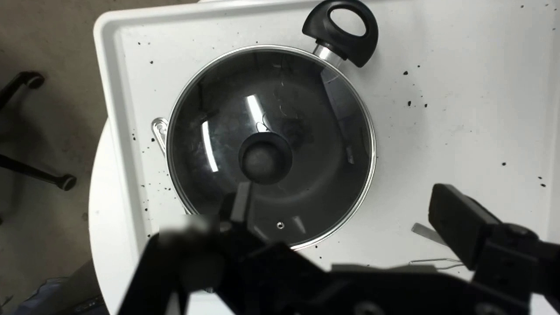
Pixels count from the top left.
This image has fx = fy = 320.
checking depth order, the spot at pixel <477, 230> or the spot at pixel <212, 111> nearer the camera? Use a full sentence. Of the spot at pixel <477, 230> and the spot at pixel <212, 111>, the camera is closer to the spot at pixel <477, 230>.
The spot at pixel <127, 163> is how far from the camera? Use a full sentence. By my estimate, the spot at pixel <127, 163> is 50.8 cm from the camera.
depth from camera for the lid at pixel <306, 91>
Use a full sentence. The camera is separated from the lid at pixel <306, 91> by 44.7 cm.
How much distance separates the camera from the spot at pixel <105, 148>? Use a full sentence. The camera sees the spot at pixel <105, 148> at a depth of 51.7 cm.
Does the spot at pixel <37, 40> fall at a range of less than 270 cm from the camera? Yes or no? yes
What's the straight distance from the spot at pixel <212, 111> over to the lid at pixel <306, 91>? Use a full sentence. Taking depth into account, the spot at pixel <212, 111> and the lid at pixel <306, 91> are 13.8 cm apart.
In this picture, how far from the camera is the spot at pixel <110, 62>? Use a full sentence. From the viewpoint of this photo, the spot at pixel <110, 62> is 46.7 cm away.
